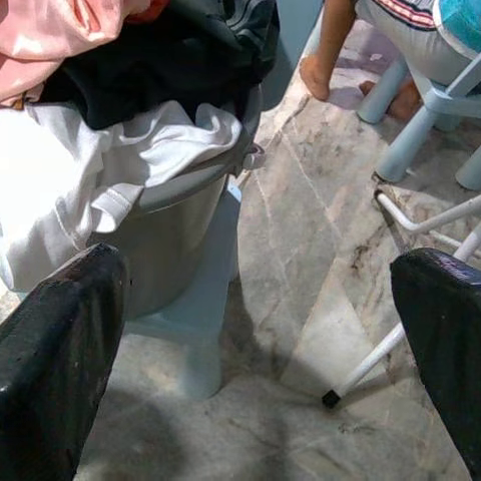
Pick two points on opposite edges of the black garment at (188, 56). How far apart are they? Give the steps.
Actual span ≈ 16.8 cm
Endpoints: (50, 77), (276, 43)
Span in the image = √((276 - 50)² + (77 - 43)²) = 229 px
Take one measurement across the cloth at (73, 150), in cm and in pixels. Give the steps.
Actual span ≈ 9.6 cm
Endpoints: (42, 105), (122, 219)
Span in the image = √((122 - 42)² + (219 - 105)²) = 139 px
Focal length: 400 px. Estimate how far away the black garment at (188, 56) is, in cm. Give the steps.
Distance from the camera = focal length · actual span / span in the image = 400 · 16.8 / 229 = 29.3 cm
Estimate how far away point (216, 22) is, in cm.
26.2
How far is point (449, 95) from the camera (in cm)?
87.2
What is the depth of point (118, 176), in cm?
27.4
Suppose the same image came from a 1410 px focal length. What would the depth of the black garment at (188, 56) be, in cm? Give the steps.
Distance from the camera = focal length · actual span / span in the image = 1410 · 16.8 / 229 = 103.4 cm
